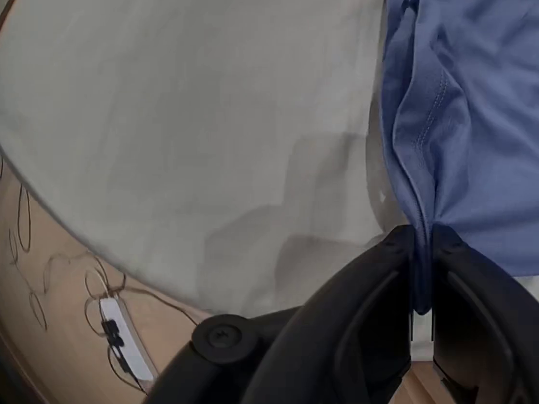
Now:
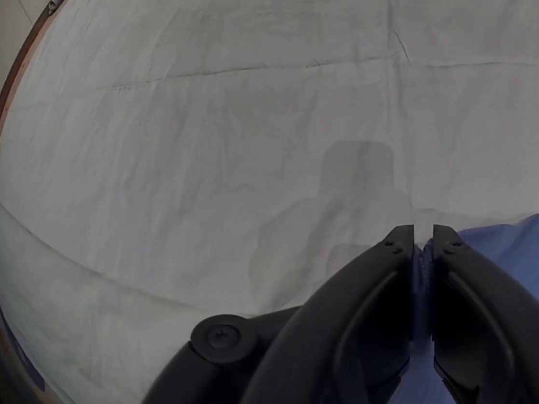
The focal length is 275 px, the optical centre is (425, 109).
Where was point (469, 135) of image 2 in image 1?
out of view
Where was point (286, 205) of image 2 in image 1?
out of view
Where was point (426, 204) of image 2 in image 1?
out of view
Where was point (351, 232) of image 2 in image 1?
out of view
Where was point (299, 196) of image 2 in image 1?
out of view
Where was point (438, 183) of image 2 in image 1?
out of view
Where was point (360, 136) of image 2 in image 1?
out of view
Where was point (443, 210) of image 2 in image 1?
out of view
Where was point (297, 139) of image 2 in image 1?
out of view
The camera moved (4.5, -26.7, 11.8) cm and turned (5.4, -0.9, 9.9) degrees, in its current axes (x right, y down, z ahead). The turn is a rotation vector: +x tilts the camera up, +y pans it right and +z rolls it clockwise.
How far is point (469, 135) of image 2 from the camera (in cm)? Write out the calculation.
Match in image 1: out of view, so can't triangulate
Estimated depth ≈ 23.4 cm
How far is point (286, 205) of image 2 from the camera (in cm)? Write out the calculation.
Match in image 1: out of view, so can't triangulate
Estimated depth ≈ 17.7 cm
